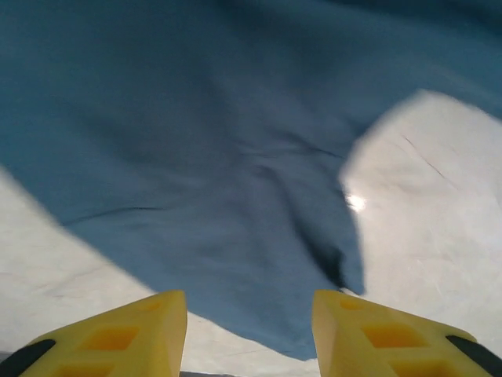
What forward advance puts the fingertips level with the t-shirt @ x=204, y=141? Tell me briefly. 7.3cm ahead.
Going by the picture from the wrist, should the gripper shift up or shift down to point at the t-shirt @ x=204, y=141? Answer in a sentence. The gripper should go up.
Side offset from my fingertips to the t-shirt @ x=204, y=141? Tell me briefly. Approximately 2.0cm to the left.
